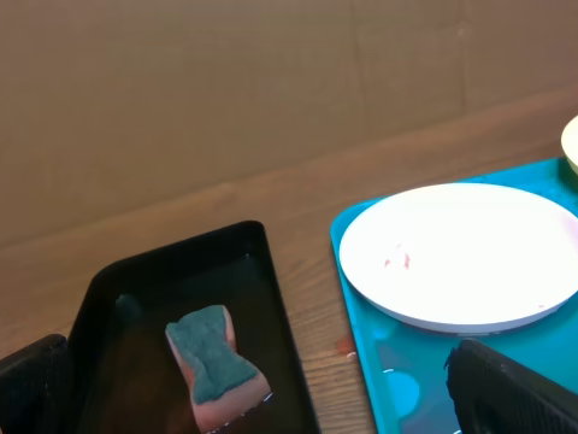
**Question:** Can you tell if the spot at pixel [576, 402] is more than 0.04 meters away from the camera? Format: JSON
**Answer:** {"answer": true}

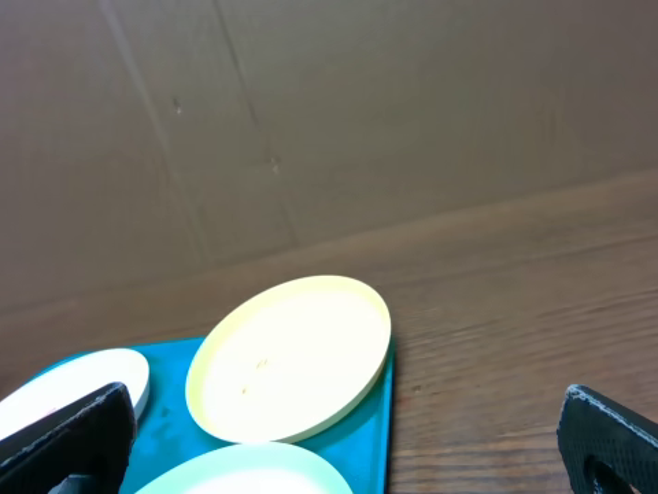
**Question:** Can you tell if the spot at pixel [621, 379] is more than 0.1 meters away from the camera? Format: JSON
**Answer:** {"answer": true}

